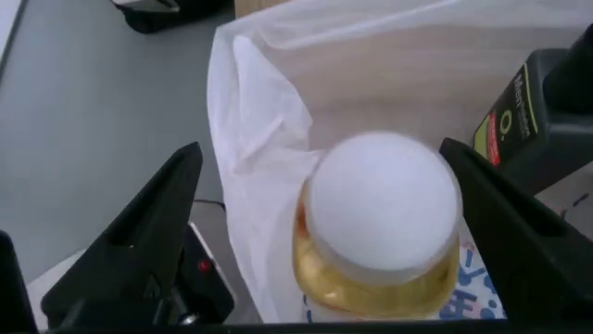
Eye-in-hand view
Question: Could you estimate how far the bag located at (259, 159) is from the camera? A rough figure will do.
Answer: 18cm.

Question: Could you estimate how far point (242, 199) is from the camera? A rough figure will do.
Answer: 17cm.

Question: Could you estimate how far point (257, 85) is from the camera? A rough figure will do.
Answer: 20cm.

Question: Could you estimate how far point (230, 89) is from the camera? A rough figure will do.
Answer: 20cm.

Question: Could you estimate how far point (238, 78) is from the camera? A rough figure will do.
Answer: 20cm.

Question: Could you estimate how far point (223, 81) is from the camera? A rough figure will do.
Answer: 20cm.

